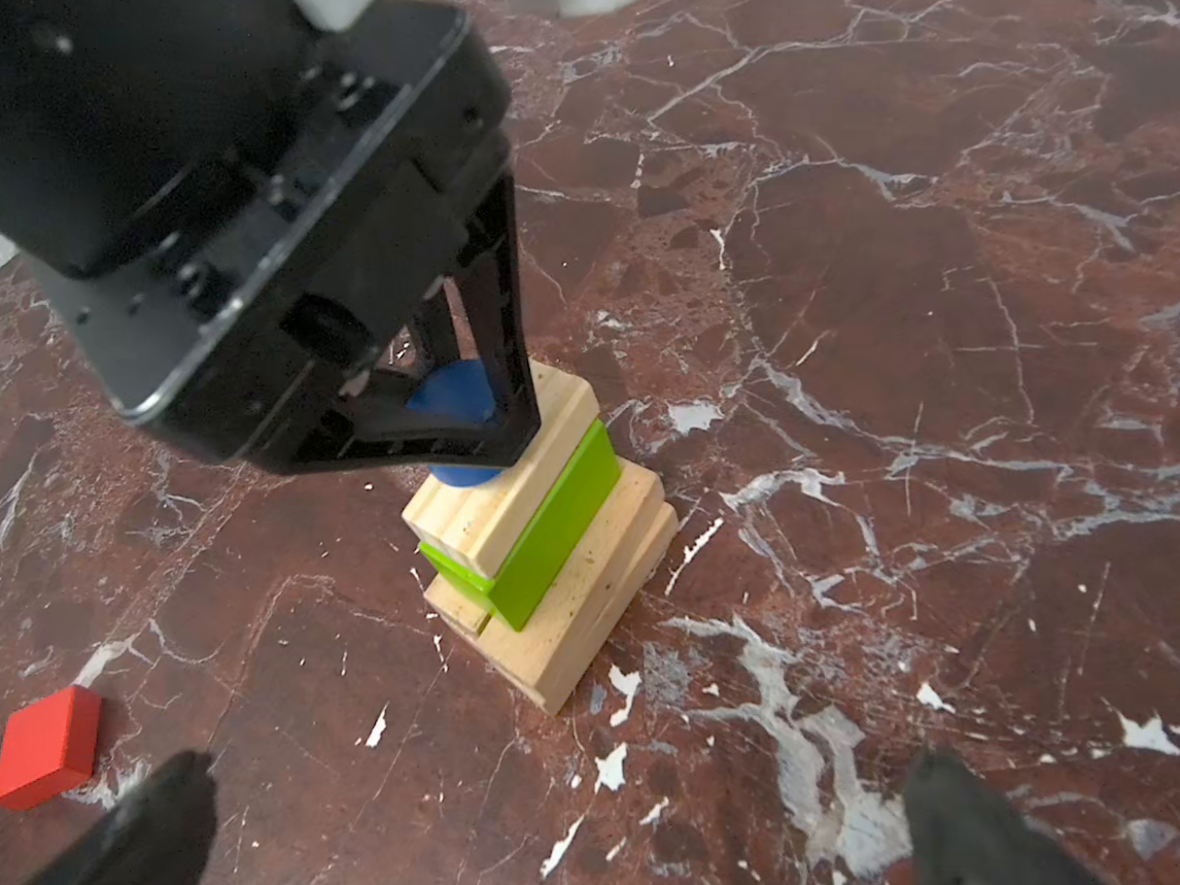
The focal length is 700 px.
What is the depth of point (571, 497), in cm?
21.5
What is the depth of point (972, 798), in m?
0.080
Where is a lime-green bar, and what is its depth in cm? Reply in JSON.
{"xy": [559, 530], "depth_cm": 21.4}
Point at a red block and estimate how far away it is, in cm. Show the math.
Location: (49, 746)
Edge pixels: (3, 741), (97, 756)
Size in the image = sqrt((97 - 3)**2 + (756 - 741)**2) = 95 px
Physical size ~ 3.6 cm
Distance from the camera = focal length * physical size / size in the image = 700 * 3.6 / 95 = 26.5 cm
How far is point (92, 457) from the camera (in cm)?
37.4
